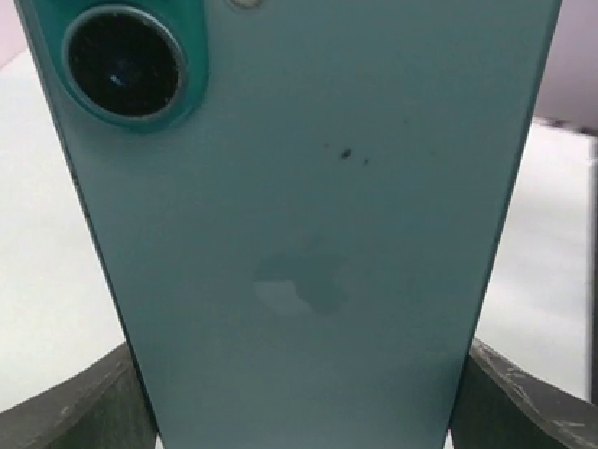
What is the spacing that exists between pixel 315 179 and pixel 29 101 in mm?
675

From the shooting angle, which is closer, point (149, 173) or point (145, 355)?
point (149, 173)

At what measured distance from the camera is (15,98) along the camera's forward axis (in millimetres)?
673

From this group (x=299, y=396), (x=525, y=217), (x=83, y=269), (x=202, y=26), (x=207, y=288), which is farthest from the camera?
(x=525, y=217)

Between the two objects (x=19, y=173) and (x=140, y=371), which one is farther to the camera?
(x=19, y=173)

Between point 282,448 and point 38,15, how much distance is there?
0.350 feet

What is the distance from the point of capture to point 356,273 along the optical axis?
0.10 metres

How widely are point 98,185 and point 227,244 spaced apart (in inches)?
0.87

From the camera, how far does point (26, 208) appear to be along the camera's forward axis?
1.820ft

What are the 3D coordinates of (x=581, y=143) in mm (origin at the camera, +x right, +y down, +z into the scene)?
(325, -93, 644)

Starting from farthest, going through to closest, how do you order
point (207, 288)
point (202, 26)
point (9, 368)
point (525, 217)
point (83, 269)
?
1. point (525, 217)
2. point (83, 269)
3. point (9, 368)
4. point (207, 288)
5. point (202, 26)

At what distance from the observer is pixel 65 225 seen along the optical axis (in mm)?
541

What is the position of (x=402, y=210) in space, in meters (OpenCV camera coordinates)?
(0.017, -0.002, 0.091)

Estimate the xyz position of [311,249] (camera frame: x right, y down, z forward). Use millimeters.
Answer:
(2, 4, 95)

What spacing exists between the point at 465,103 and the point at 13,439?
0.08 meters

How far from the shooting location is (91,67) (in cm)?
7.5

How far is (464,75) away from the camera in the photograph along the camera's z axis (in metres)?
0.08

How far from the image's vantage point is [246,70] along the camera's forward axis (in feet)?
0.25

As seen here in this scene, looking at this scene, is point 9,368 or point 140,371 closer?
point 140,371

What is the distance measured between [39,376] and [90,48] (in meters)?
0.43

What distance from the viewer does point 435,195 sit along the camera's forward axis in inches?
3.54

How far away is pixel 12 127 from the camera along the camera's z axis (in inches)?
25.11

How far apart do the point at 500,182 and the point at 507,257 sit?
0.47 meters
